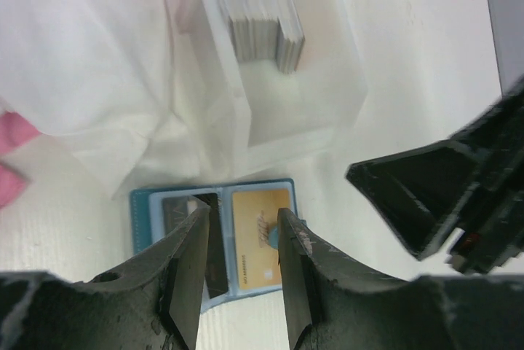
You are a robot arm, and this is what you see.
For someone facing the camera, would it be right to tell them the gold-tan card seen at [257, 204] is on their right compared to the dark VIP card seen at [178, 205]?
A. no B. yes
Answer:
A
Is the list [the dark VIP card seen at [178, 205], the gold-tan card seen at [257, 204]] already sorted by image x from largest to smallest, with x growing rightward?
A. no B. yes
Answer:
A
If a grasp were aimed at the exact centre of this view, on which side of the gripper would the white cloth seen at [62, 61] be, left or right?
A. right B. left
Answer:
B
